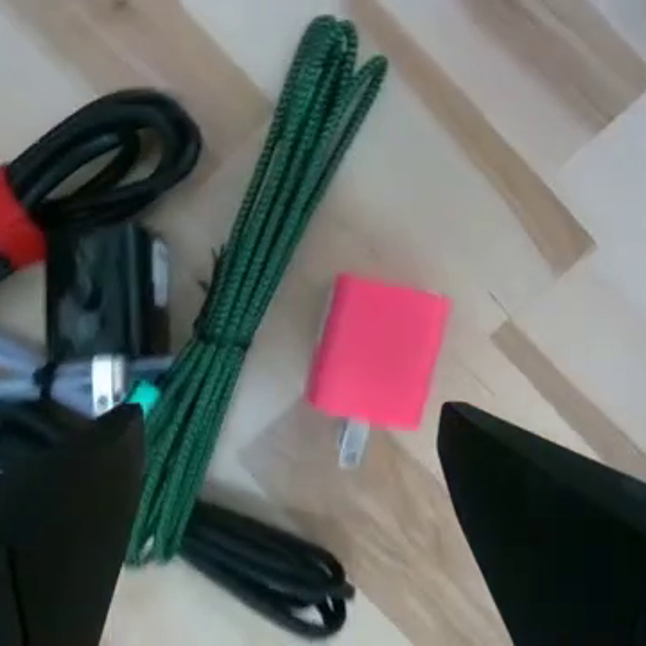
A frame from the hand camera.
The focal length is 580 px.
Is the pink charger located right of the jaws in this frame? -> Yes
To place the black plug at the horizontal centre of the image, should we move it left or right? -> Right
